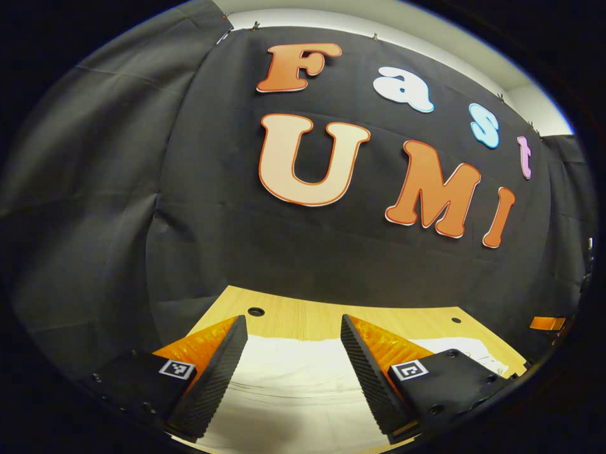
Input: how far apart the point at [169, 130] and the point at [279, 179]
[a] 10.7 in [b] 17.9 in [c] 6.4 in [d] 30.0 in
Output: [b] 17.9 in
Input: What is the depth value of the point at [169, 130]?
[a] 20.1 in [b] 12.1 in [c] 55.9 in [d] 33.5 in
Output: [a] 20.1 in
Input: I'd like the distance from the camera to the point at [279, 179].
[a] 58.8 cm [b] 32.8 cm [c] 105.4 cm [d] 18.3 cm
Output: [a] 58.8 cm
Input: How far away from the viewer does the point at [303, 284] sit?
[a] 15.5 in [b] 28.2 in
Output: [b] 28.2 in
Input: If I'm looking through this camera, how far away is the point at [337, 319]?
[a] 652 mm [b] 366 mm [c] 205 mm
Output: [a] 652 mm
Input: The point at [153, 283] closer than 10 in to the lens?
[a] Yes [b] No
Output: [b] No
